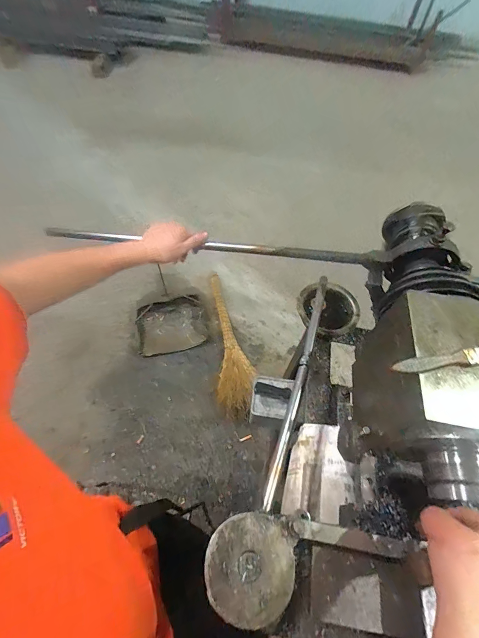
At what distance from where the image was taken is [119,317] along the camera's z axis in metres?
1.52

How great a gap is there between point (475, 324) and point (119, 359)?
1.37m

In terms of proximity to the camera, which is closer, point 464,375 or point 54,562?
point 54,562

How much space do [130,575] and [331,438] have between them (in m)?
0.38

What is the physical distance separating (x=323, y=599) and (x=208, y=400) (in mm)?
1034

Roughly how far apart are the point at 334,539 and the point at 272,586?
86 mm

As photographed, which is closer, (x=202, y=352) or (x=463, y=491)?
(x=463, y=491)

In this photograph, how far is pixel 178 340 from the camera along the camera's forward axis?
1518 millimetres

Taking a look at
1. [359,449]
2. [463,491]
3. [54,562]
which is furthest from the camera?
[359,449]

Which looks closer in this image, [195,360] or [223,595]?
[223,595]

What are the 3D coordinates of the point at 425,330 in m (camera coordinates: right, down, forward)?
(0.228, 0.014, 0.387)

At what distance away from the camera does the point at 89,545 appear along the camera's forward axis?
0.30 metres

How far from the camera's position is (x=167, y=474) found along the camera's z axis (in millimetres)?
1236

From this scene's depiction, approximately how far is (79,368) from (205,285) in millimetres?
709

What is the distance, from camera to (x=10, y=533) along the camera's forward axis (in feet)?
0.70

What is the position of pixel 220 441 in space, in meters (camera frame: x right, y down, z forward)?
(-0.078, 0.497, 1.296)

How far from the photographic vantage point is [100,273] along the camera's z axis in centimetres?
48.6

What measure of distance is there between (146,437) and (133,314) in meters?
0.57

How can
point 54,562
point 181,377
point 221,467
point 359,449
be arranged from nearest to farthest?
point 54,562 → point 359,449 → point 221,467 → point 181,377

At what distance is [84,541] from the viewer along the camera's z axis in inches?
11.69

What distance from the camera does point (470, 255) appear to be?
1682 mm

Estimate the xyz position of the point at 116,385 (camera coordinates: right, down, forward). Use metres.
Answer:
(-0.537, 0.293, 1.393)

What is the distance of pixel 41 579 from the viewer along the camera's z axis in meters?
0.22
